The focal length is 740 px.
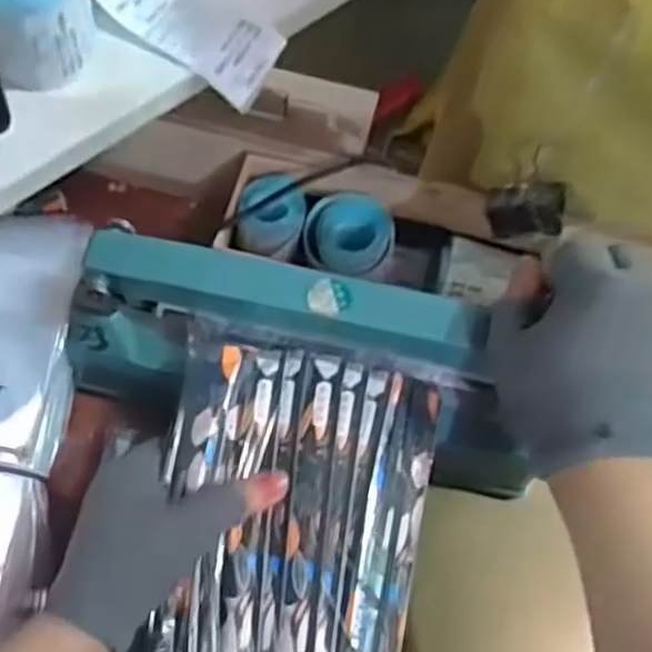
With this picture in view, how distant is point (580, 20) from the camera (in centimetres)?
44.9

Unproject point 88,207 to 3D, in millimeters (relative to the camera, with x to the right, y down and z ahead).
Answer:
(-184, -87, 567)

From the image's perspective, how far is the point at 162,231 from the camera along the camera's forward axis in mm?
565

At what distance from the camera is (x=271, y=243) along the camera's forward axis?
1.662ft

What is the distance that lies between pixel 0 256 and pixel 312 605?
0.289 meters

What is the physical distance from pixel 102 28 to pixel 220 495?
0.291 meters

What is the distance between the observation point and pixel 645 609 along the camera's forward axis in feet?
1.020

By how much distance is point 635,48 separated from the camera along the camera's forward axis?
427 millimetres

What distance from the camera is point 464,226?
0.525 meters

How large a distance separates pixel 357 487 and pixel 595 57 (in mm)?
253

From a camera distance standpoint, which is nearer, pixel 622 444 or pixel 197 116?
pixel 622 444

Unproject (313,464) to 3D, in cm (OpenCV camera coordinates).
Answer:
(-0.8, 7.5, 38.7)

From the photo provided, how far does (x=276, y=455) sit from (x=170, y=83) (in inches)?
9.12

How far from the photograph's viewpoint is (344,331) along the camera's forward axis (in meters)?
0.425

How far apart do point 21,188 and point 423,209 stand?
25.4 centimetres

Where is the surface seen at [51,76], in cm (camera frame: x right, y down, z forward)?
(-16.2, -14.0, 44.3)

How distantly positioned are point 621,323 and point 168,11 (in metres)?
0.319

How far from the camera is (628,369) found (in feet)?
1.160

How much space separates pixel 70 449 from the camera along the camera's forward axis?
47.7cm
